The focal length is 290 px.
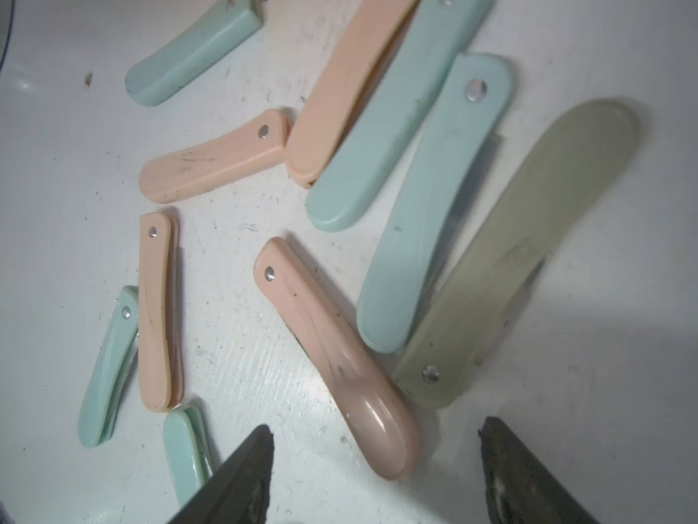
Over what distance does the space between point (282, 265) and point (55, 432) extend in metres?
0.224

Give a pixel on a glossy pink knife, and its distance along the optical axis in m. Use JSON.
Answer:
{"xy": [340, 362], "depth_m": 0.105}

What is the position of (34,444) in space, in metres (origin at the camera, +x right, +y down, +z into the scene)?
(-0.232, 0.125, 0.211)

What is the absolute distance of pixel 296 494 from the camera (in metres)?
0.115

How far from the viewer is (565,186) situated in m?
0.083

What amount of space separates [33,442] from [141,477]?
0.126 metres

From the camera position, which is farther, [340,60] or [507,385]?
[340,60]

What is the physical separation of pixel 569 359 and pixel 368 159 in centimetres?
8.5

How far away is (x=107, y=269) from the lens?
7.39 inches

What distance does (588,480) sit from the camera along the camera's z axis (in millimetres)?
78

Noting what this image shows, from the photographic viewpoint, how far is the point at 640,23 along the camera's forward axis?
8.3cm

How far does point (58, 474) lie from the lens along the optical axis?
0.196 meters

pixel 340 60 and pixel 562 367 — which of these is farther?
pixel 340 60

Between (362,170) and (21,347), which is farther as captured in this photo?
(21,347)

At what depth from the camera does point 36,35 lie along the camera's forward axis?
0.253 meters

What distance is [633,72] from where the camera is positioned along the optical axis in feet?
0.271

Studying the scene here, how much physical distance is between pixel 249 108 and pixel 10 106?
29.5 centimetres

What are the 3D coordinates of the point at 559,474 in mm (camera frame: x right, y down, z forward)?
(58, 55, 81)
